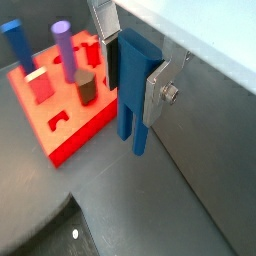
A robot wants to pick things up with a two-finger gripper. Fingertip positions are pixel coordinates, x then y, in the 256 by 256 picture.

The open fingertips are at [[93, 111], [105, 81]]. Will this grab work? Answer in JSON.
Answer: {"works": false, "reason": "slips"}

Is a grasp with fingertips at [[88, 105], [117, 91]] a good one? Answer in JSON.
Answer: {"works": false, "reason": "slips"}

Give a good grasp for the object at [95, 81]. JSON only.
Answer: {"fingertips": [[72, 95], [101, 86]]}

